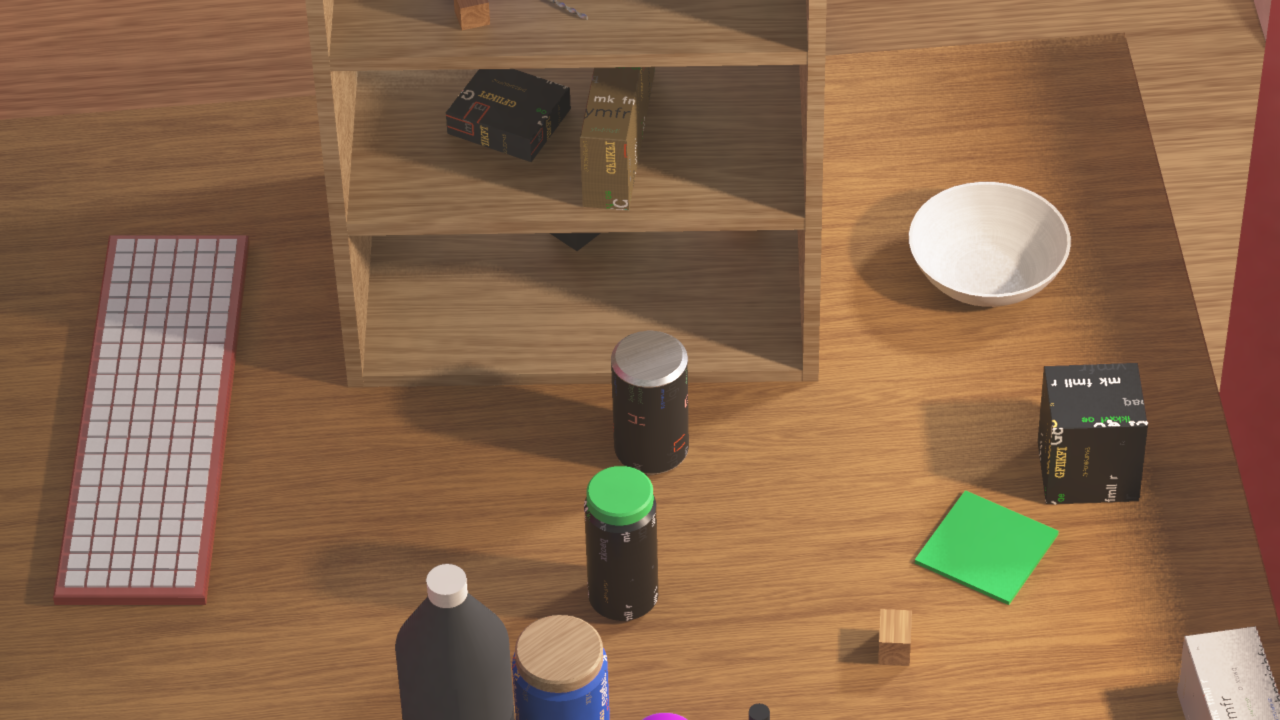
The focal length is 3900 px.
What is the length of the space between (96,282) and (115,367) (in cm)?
12.8

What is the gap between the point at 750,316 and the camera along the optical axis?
11.594 ft

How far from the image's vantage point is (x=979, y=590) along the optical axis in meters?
3.326

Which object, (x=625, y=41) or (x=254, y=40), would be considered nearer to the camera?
(x=625, y=41)

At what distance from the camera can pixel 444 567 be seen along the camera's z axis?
9.691ft

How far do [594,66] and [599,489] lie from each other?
0.350 m

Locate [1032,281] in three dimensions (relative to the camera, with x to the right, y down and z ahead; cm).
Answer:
(35.9, -7.2, 356.5)

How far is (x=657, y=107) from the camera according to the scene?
135.52 inches

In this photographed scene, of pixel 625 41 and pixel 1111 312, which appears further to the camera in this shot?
pixel 1111 312

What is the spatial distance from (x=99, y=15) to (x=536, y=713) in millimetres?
2271

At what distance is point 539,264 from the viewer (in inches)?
141.09

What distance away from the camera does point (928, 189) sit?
366.0 cm

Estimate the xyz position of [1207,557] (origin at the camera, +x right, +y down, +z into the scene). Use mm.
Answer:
(488, 170, 3349)

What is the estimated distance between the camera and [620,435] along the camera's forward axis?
133.97 inches

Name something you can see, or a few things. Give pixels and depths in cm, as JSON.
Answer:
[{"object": "block", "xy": [895, 637], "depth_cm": 325.8}, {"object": "jar", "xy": [560, 671], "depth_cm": 308.5}]

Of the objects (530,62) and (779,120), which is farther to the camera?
(779,120)

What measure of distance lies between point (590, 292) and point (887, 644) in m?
0.494

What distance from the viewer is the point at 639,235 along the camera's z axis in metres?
3.606
